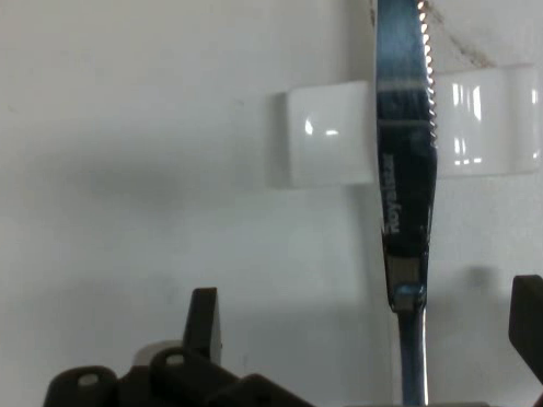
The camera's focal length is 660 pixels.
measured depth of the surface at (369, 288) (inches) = 8.6
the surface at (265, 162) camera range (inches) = 8.7
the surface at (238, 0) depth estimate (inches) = 8.6
